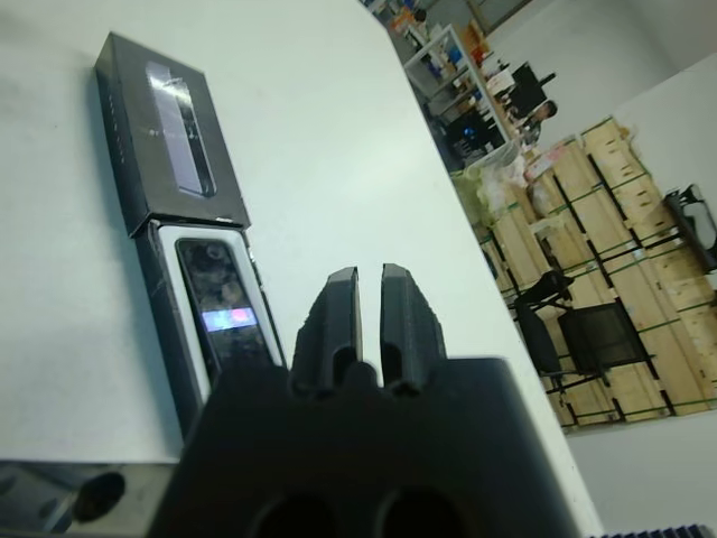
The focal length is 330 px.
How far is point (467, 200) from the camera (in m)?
2.32
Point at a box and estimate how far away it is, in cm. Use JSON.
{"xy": [168, 150], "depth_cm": 16.5}
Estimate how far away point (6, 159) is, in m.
0.13
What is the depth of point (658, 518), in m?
1.95
